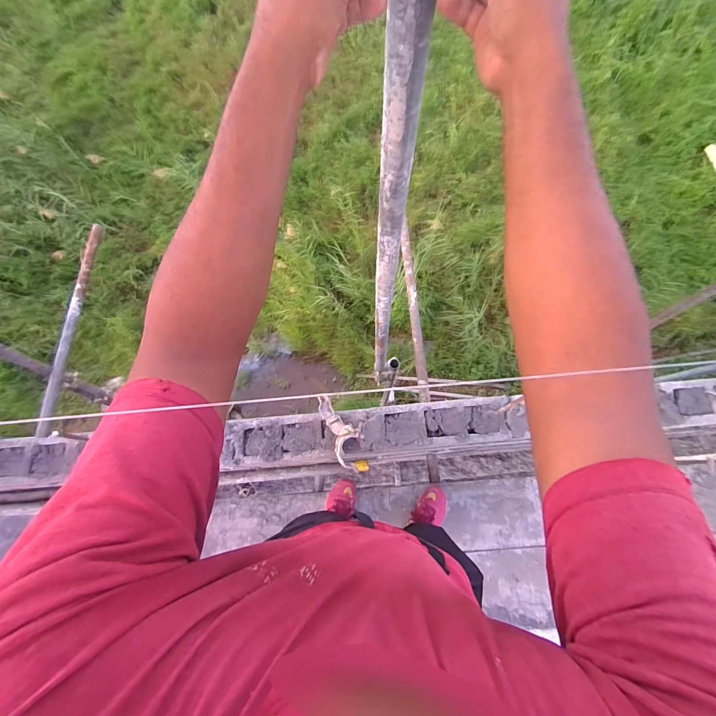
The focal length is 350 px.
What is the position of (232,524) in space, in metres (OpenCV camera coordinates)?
(-0.524, 0.695, 1.449)

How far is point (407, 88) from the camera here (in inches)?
15.68

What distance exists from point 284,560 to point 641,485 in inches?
11.00

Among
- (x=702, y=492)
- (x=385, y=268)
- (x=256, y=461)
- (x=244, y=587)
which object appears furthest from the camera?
(x=702, y=492)

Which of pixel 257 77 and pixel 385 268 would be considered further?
pixel 385 268

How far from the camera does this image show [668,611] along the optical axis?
0.563 feet

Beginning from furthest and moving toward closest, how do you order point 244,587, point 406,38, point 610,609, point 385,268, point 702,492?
point 702,492
point 385,268
point 406,38
point 244,587
point 610,609

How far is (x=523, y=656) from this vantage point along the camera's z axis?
0.19 meters

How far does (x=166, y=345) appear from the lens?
0.28 metres

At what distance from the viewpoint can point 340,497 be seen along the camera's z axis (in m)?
1.44

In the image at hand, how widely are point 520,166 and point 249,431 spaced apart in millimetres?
950

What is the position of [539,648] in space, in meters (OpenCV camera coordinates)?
(0.102, 0.163, 0.194)

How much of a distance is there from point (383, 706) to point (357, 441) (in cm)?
83.1

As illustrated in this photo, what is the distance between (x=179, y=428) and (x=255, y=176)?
0.20m

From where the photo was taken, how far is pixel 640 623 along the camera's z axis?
17.2 cm

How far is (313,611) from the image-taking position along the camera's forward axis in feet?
0.77

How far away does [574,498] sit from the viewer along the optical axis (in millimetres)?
215

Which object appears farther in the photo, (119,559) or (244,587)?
(244,587)

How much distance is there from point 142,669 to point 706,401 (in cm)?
143.1

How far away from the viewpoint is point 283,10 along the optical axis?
24.3 centimetres

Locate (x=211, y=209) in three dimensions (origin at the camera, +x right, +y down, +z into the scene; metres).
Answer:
(-0.115, -0.116, 0.273)

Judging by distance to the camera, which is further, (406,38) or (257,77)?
(406,38)

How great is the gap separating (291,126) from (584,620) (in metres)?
0.39
